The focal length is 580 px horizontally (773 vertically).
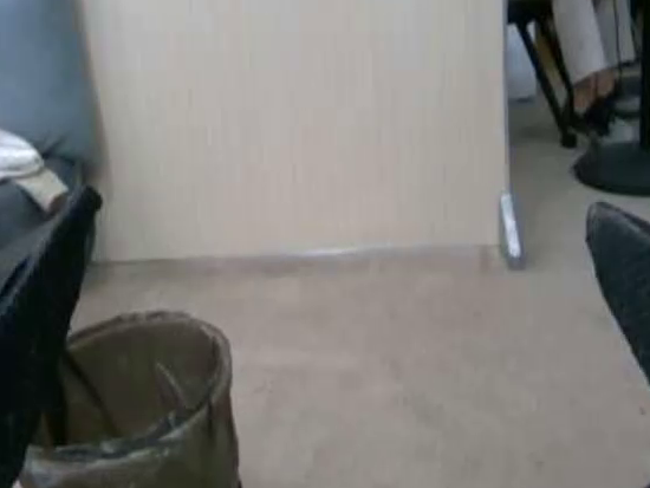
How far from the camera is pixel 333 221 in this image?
5.053 ft

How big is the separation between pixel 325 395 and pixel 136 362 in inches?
15.71

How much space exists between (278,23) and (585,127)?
1217mm

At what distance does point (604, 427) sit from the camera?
2.865 feet

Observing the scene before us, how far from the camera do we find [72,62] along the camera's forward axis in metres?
1.47

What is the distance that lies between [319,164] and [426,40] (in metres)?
0.35

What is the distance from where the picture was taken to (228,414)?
1.982 feet

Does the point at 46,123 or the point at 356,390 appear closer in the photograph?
the point at 356,390

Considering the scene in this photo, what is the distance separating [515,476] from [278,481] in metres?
0.33

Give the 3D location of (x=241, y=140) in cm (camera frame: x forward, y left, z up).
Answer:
(152.4, 22.3, 20.8)

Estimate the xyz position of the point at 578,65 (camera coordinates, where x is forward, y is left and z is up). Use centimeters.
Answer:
(193.2, -83.4, 44.4)

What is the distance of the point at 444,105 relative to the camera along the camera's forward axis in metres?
1.43

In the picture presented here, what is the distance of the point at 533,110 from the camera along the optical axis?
8.940 ft

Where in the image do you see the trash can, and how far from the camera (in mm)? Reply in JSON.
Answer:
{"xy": [141, 449], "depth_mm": 523}

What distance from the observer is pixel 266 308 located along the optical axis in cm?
132.9

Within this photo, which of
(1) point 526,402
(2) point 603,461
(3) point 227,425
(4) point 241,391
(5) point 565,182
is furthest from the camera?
(5) point 565,182

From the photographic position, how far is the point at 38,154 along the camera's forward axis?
55.26 inches

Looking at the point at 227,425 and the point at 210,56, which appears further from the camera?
the point at 210,56
